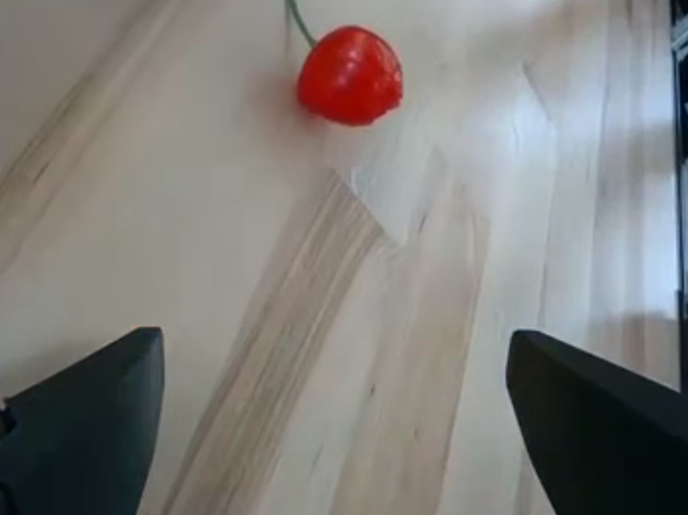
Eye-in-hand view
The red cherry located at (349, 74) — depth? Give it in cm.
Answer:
15.5 cm
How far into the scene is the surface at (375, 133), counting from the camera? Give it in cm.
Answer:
19.6 cm
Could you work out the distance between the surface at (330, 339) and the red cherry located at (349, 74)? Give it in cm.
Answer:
6.5 cm
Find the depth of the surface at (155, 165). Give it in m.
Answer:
0.129 m
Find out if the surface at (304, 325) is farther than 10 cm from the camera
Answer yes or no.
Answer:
yes
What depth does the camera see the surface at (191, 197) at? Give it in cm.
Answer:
13.5 cm
